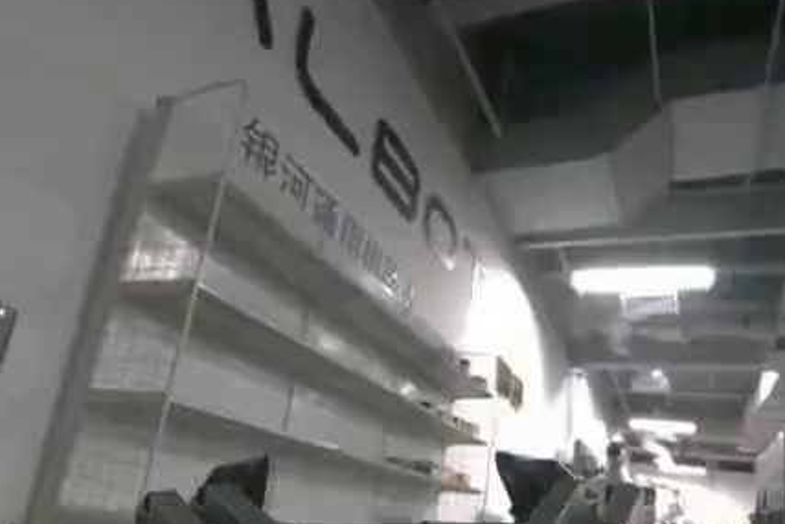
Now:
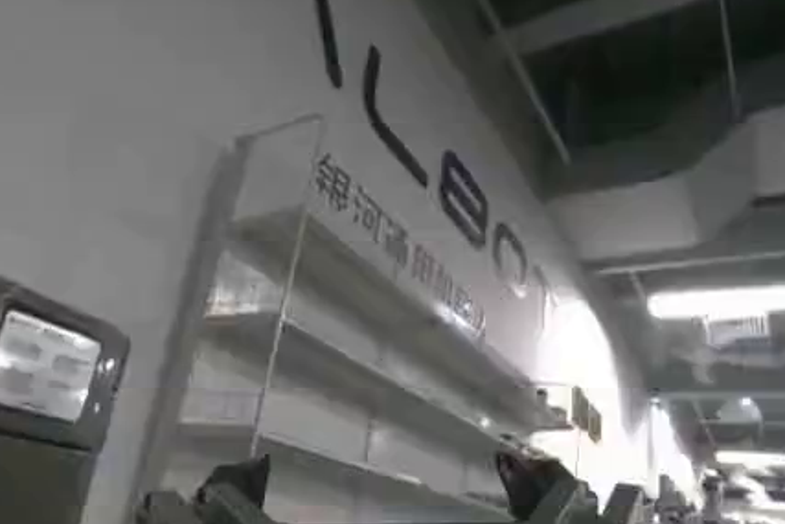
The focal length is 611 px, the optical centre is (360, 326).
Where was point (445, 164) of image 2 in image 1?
[378, 133]
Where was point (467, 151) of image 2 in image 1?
[401, 121]
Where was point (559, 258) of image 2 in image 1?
[489, 231]
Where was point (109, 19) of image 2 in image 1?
out of view
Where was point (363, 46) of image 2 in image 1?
[296, 9]
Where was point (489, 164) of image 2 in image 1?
[422, 135]
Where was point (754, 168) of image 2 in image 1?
[672, 153]
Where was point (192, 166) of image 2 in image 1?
[108, 125]
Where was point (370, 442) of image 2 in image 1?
[289, 409]
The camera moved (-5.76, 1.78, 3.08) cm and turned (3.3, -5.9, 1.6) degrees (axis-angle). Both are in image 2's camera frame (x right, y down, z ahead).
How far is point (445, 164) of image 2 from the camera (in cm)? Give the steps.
In image 1: (378, 133)
Lens distortion: small
Corrected for the turn = (378, 133) rotated by (-3.3, 5.9, -1.6) degrees = (436, 168)
Disparity in x = 436 - 445 = -9 px, too small to triangulate
Depth: about 348.0 cm
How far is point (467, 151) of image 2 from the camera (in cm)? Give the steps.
In image 1: (401, 121)
Lens distortion: small
Corrected for the turn = (401, 121) rotated by (-3.3, 5.9, -1.6) degrees = (458, 155)
Disparity in x = 458 - 467 = -9 px, too small to triangulate
Depth: about 378.1 cm
